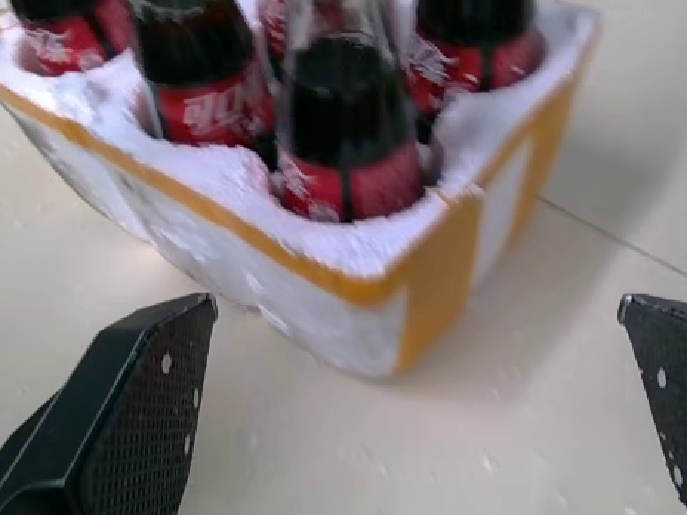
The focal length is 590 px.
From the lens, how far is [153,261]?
31.9 cm

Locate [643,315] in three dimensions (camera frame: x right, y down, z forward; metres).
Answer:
(0.049, 0.010, 0.095)

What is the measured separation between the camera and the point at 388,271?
0.183 m

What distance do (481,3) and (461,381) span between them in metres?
0.156

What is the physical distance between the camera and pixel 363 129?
185 millimetres

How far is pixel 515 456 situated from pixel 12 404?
0.232m

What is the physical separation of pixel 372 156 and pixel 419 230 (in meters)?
0.028

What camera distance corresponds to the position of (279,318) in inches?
10.21

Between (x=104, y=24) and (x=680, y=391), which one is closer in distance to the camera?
(x=680, y=391)

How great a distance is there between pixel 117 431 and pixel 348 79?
0.451 feet

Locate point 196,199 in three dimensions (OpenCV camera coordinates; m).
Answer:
(-0.054, -0.021, 0.215)

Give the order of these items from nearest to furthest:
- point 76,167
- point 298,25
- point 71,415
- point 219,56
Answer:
point 71,415 < point 298,25 < point 219,56 < point 76,167

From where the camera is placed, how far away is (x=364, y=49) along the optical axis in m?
0.176

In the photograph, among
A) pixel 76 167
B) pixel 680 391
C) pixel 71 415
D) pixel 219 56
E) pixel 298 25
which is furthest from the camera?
pixel 76 167

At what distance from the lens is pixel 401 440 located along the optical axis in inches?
9.80

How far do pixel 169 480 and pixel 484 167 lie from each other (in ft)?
0.523

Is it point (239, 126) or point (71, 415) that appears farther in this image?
point (239, 126)

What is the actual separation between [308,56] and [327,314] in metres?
0.090

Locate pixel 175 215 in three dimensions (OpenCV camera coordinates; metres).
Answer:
(-0.070, -0.018, 0.244)

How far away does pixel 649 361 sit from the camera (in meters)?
0.093

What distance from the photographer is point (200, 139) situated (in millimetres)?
233

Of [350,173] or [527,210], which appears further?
[527,210]

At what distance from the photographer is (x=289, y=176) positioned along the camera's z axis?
203mm
